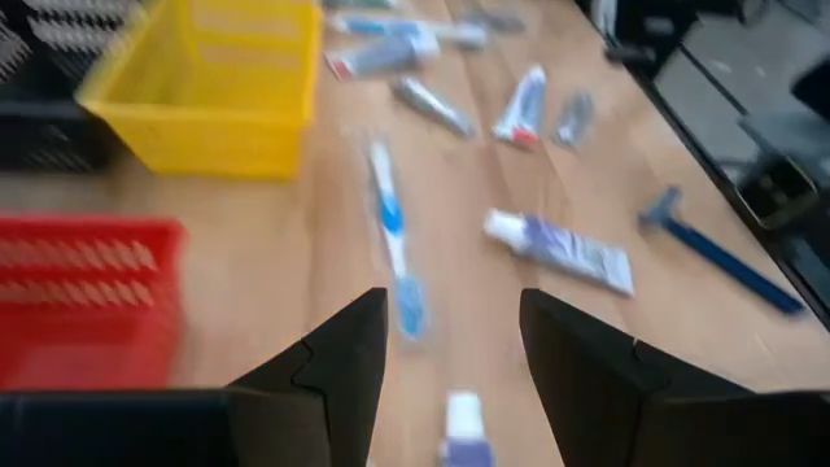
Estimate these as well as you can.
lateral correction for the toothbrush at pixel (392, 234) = left
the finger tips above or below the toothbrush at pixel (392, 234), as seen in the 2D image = below
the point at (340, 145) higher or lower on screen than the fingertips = higher
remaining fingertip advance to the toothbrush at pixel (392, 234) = 14.9 centimetres
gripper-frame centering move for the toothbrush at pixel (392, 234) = left by 2.7 centimetres / down by 3.1 centimetres
